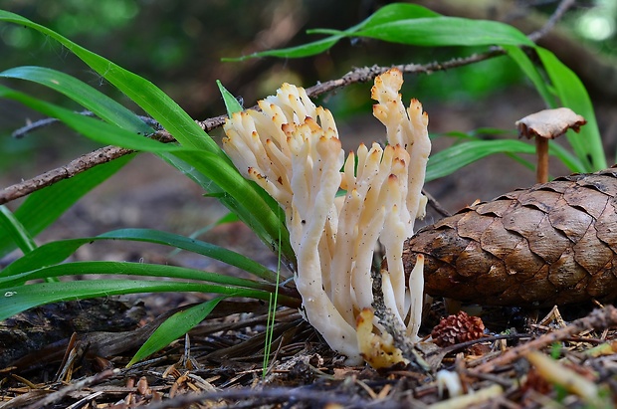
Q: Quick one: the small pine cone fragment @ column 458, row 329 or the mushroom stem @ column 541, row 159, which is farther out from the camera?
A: the mushroom stem
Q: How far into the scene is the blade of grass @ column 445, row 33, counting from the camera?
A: 29 cm
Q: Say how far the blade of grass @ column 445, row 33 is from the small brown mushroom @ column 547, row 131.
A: 5 cm
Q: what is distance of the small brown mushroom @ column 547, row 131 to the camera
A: 27 cm
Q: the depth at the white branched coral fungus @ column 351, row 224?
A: 23 cm
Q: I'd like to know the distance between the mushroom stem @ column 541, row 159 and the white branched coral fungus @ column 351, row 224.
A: 9 cm
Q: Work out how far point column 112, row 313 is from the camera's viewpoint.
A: 27 cm
